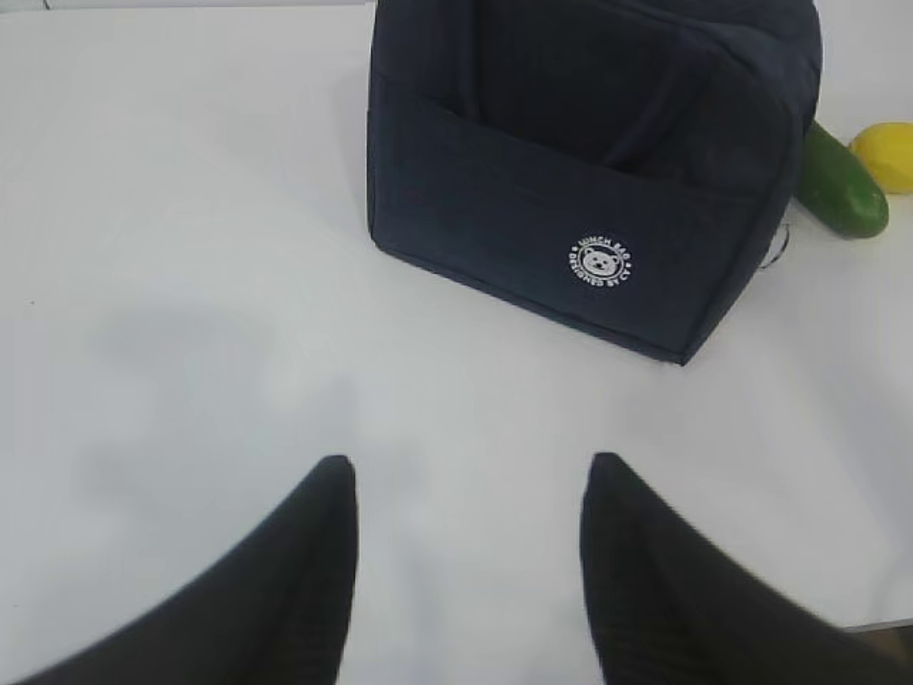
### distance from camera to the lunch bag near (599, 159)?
Estimated at 34.2 cm.

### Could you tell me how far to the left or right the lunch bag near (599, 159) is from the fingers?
About 6.6 cm right, I think.

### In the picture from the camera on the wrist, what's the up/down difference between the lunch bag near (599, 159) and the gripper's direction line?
That's 2.3 cm up, gripper frame.

